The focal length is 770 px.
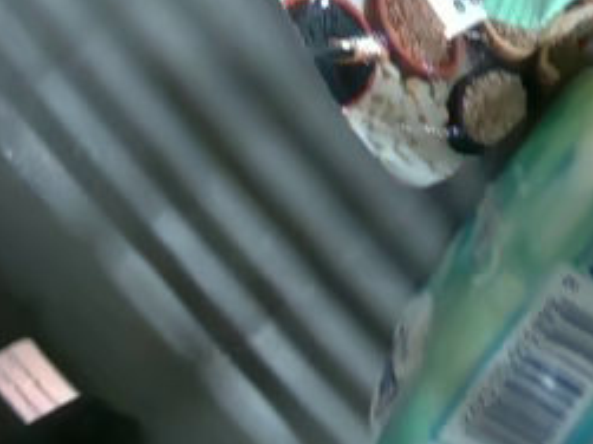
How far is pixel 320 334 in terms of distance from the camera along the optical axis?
6.80 inches

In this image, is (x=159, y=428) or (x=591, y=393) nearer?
(x=591, y=393)

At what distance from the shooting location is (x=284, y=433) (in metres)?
0.180

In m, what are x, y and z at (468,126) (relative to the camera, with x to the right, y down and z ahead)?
(0.032, -0.018, 0.140)

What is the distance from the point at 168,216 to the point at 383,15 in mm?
68

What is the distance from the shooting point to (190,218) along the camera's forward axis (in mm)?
176

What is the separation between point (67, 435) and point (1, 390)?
2.84 inches

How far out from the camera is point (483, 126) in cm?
14.0

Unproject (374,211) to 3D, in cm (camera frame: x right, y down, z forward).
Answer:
(1.7, -0.2, 16.4)

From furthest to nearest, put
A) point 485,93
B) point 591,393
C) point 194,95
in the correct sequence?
1. point 194,95
2. point 485,93
3. point 591,393

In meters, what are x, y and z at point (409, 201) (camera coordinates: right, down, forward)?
(0.024, -0.004, 0.161)

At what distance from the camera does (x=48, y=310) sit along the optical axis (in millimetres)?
177

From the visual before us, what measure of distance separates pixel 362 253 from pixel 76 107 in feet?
0.227

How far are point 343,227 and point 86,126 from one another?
0.197ft

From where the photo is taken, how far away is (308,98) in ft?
0.536

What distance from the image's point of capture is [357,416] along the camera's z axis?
17.4 cm

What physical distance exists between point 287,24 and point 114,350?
7.9 cm

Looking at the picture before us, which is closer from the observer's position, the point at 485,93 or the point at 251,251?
the point at 485,93

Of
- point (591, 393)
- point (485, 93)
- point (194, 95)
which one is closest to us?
point (591, 393)

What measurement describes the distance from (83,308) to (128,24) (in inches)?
2.42

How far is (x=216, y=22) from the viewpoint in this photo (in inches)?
6.53

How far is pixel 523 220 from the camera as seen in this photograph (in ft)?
0.360
